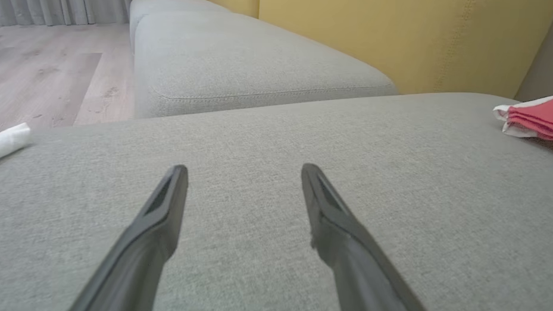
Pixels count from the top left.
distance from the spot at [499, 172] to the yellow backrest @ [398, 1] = 59 cm.
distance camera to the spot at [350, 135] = 30 cm.
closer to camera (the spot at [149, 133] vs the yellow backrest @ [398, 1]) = The spot at [149, 133].
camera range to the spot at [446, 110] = 41 cm.
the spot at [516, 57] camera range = 70 cm.
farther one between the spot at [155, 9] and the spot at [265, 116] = The spot at [155, 9].
